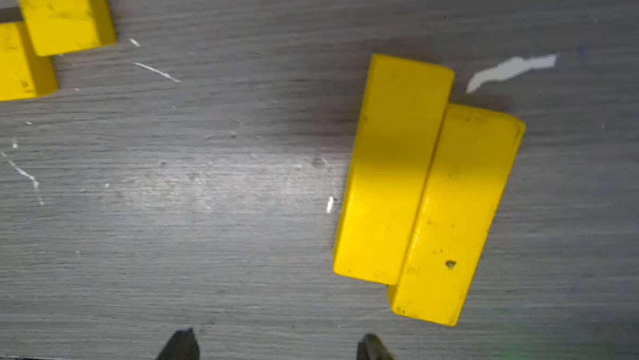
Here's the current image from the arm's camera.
1. Can you estimate how wide the yellow bar near (479, 141) actually is, in cm?
2.9
2. How long is the yellow bar near (479, 141) at its longest point, in cm?
9.0
3. Say the depth of the yellow bar near (479, 141). Answer in cm.
14.1
